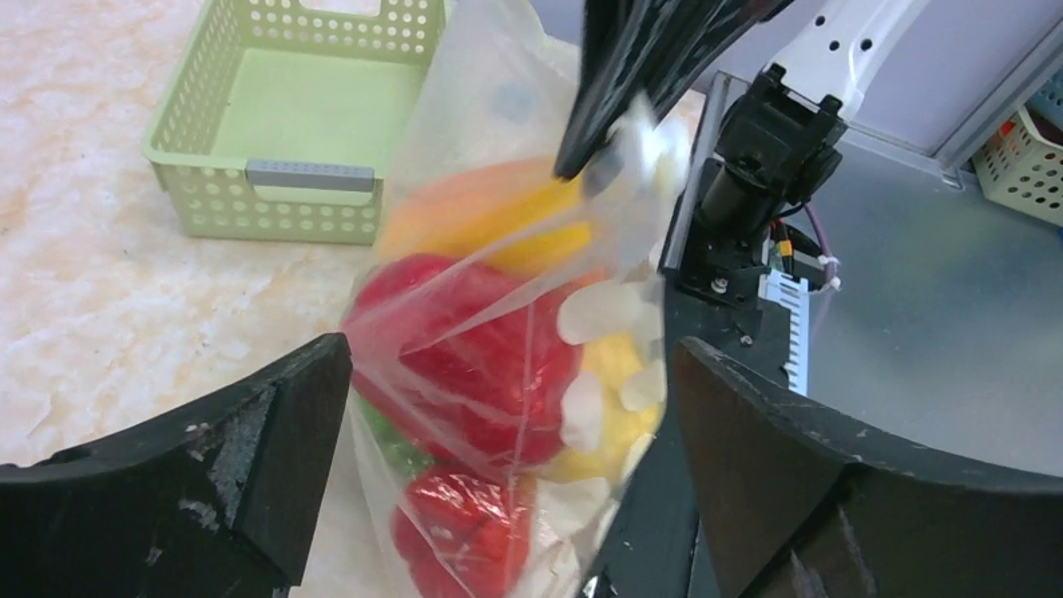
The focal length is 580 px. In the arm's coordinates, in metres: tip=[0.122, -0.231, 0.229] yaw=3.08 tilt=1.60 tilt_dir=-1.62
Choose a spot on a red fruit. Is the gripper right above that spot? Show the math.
Red fruit: pixel (423, 343)
Where the gripper would land: (439, 582)
Gap right in the image ≈ -0.022 m
Gap up in the image ≈ 0.019 m
Image right, in the arm's axes = (cos(yaw), sin(yaw)) = (cos(3.08), sin(3.08)) = (-0.998, 0.062)
Image up, in the arm's axes = (-sin(yaw), cos(yaw)) = (-0.062, -0.998)
Move = gap right × image right + gap up × image up = -0.022 × (-0.998, 0.062) + 0.019 × (-0.062, -0.998) = (0.021, -0.020) m
Target = tip + move = (0.122, -0.231) + (0.021, -0.020) = (0.143, -0.251) m
Distance to move = √(0.021² + (-0.020)²) = 0.029 m
Lined up (within 0.02 m)? 0.029 ≥ 0.02, so no
